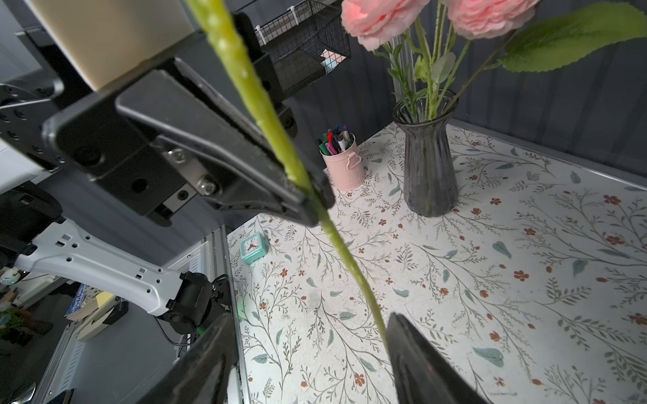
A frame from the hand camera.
Question: Which is closer to where the photo was taken from, the point at (x=308, y=368) or the point at (x=581, y=388)?
Answer: point at (x=581, y=388)

Question: Compute the depth of the point at (x=204, y=180) in camera coordinates. Answer in mm. Leave out the unit.
Answer: 107

Question: How much distance separates the camera from the point at (x=287, y=365), in mm? Leave out the unit.
Answer: 393

Question: Looking at this photo, is the point at (x=363, y=359) farther from the camera than the point at (x=118, y=214)? Reply YES or NO.
Answer: NO

Question: How far does the point at (x=455, y=263) lie from the point of view of this shot, in mm? Leave out the unit.
Answer: 394

